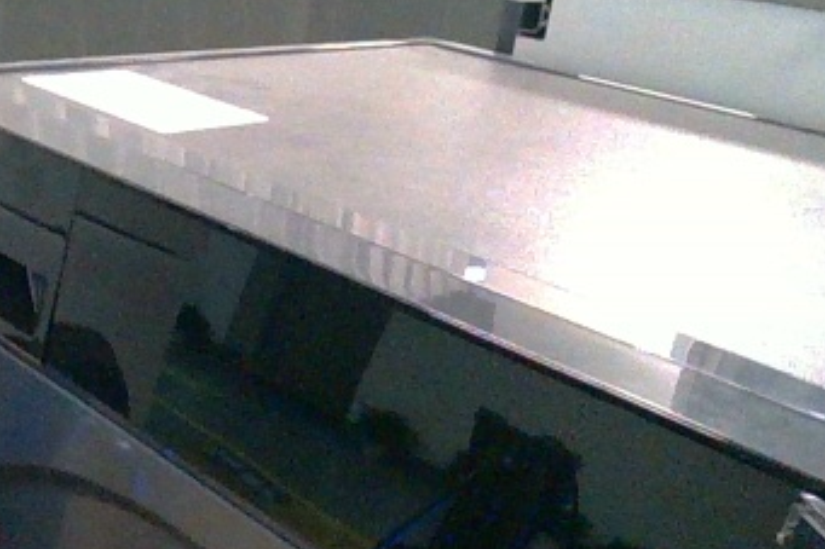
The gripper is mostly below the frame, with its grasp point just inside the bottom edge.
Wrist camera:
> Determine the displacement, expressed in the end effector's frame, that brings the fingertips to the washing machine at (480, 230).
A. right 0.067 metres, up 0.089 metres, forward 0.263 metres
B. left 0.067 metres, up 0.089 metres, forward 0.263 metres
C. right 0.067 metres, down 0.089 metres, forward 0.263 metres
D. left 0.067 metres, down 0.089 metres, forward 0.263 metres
C
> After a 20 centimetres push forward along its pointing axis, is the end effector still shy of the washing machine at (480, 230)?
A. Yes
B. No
A
